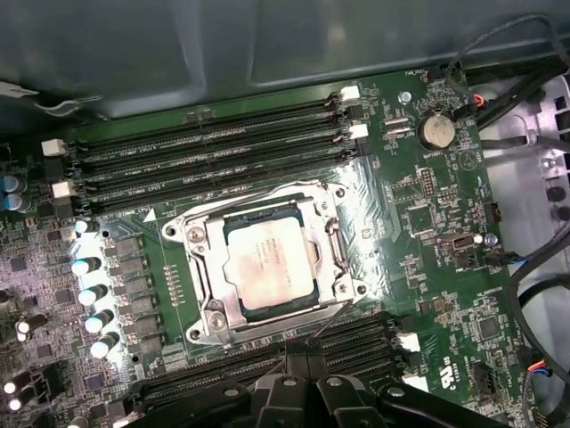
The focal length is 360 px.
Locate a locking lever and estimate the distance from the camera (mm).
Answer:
(337, 316), 198 mm

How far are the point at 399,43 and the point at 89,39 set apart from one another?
0.455ft

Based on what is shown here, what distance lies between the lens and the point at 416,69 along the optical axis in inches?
8.27

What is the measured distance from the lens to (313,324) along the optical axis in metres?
0.195

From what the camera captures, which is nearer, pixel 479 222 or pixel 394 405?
pixel 394 405

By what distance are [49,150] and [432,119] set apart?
0.657 feet

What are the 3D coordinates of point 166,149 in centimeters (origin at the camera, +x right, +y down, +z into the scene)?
(-6.1, -3.5, 18.3)

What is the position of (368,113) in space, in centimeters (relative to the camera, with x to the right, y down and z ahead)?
(4.9, -6.0, 20.5)

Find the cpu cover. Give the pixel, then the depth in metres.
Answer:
(206, 272), 0.183 metres

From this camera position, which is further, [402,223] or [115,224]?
[402,223]

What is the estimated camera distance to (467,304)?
21.2 cm

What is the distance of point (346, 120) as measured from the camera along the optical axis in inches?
7.43

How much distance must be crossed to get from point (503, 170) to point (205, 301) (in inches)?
8.23

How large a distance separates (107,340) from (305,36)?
17.0 cm

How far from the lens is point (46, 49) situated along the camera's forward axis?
12.0cm

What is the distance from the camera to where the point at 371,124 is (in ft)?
0.672

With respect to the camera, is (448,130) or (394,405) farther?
(448,130)

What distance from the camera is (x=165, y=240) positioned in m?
0.185

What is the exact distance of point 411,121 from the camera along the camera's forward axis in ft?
0.685
